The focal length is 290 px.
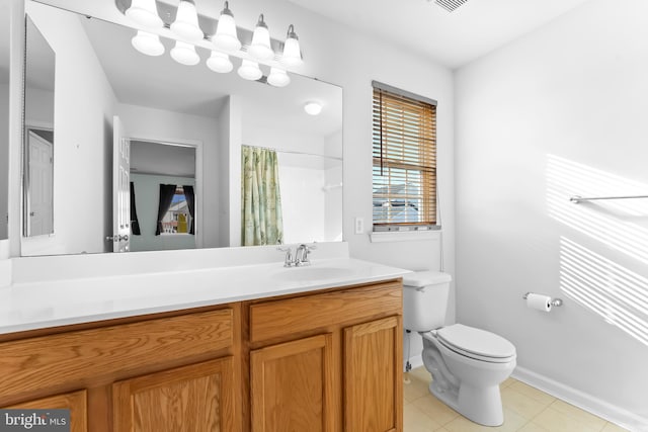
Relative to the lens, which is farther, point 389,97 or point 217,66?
point 389,97

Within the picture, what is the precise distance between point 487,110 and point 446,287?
1.40 metres

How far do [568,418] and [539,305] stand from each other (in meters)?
0.62

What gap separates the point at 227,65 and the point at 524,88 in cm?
198

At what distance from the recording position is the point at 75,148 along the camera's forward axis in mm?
1217

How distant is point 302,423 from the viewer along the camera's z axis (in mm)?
1130

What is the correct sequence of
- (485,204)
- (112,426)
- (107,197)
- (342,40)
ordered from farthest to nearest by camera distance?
(485,204) > (342,40) > (107,197) > (112,426)

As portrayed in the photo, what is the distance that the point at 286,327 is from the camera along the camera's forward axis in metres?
1.08

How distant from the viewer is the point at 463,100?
2420 millimetres

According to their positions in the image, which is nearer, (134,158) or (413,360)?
(134,158)

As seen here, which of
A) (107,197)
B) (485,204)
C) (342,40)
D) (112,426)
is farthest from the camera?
(485,204)

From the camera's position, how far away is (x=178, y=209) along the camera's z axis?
4.68 feet

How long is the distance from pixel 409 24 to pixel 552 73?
979 mm

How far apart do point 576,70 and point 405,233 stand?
1.44m

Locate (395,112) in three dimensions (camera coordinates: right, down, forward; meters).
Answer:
(0.53, -0.77, 2.17)

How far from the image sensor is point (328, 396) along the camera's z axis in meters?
1.17

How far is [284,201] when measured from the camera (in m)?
1.73

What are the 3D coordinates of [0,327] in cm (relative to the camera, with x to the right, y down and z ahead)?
(-77, 27, 69)

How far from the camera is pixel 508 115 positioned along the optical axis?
2.12 m

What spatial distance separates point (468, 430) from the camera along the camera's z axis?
1.57m

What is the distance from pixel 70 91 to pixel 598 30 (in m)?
2.75

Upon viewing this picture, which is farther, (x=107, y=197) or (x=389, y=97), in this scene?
(x=389, y=97)

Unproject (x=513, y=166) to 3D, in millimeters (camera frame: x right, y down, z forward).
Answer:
(1361, -356, 2084)
